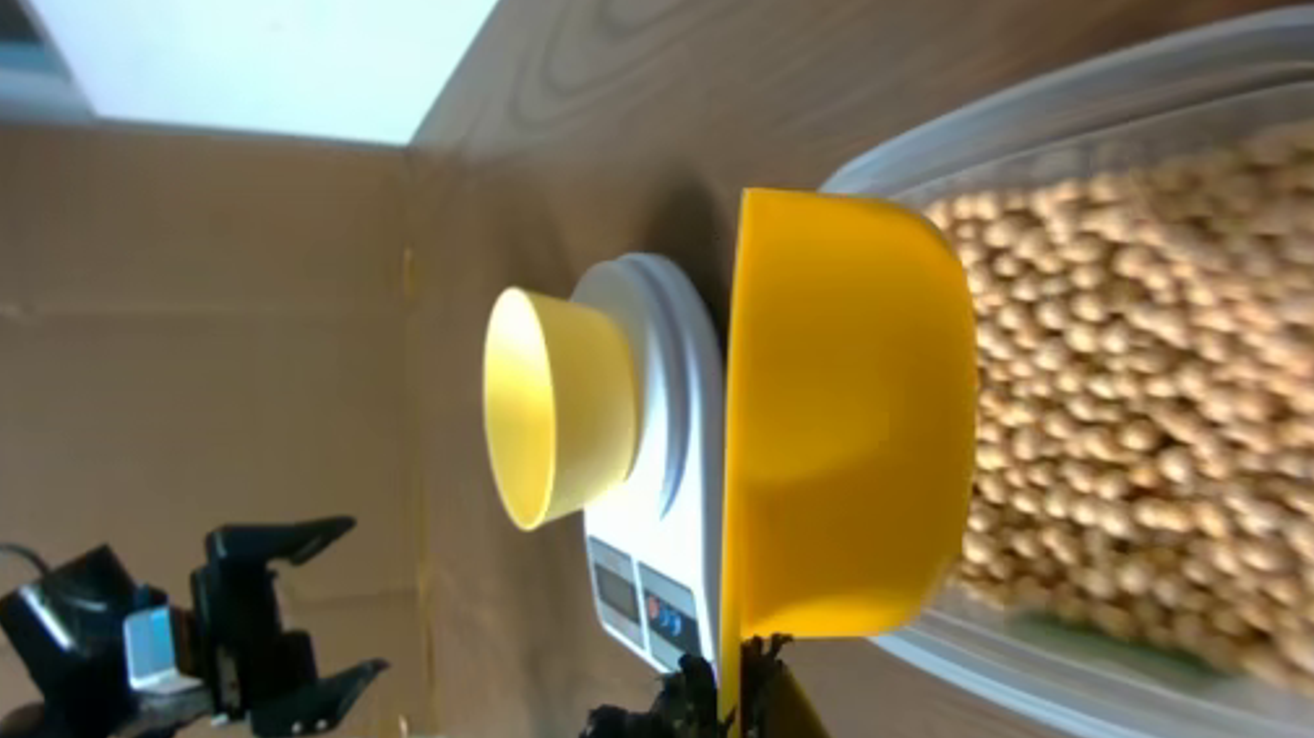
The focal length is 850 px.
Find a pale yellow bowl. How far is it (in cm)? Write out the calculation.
Position in the image: (564, 400)
Edge pixels: (560, 301), (560, 515)
Apparent size = 515 - 301 = 214 px
Physical size ≈ 10.0 cm
Depth = focal length * physical size / apparent size = 850 * 10.0 / 214 = 39.7 cm
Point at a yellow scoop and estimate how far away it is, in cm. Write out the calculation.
Position in the image: (853, 376)
Edge pixels: (728, 452), (970, 461)
Apparent size = sqrt((970 - 728)^2 + (461 - 452)^2) = 242 px
Physical size ≈ 3.0 cm
Depth = focal length * physical size / apparent size = 850 * 3.0 / 242 = 10.5 cm
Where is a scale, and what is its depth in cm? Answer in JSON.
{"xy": [655, 517], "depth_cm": 41.4}
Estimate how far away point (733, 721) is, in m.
0.084
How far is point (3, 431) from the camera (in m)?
0.959
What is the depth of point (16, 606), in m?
0.526
